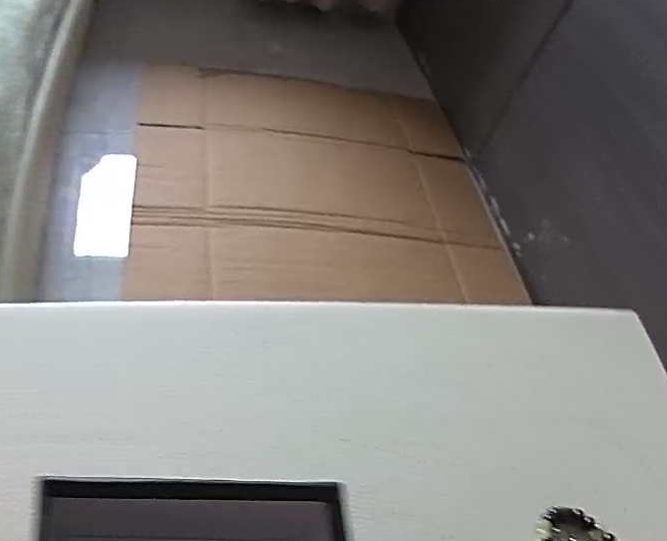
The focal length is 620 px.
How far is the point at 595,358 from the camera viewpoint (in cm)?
36.7

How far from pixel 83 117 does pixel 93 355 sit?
959 millimetres

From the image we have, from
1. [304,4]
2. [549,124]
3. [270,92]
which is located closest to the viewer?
[549,124]

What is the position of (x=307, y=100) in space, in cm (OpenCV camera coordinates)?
(-5.9, -37.4, 131.8)

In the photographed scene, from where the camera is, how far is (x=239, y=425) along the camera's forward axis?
0.271 m

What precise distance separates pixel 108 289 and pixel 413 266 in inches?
19.61

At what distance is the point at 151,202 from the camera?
986 millimetres

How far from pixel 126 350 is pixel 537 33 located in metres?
1.093

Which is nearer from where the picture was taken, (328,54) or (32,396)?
(32,396)

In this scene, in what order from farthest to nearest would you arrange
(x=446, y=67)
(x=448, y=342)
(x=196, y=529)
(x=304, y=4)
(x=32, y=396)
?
(x=304, y=4), (x=446, y=67), (x=448, y=342), (x=32, y=396), (x=196, y=529)

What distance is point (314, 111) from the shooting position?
50.88 inches

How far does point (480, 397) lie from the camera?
32.1 centimetres

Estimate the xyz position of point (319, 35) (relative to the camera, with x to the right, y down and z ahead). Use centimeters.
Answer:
(-4.3, -62.8, 155.7)

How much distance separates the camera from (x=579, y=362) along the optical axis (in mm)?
360

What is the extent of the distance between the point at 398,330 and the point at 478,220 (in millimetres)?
898

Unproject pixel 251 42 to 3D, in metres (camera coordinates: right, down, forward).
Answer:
(-0.202, -0.565, 1.435)

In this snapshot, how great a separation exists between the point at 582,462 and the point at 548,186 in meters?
0.834

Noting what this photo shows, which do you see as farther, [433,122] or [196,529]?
[433,122]

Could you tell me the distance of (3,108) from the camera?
43.4 cm

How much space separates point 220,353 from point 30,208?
1.535ft

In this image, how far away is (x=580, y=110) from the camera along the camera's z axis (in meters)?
0.989

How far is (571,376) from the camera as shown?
1.151ft

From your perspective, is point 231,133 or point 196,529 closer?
point 196,529
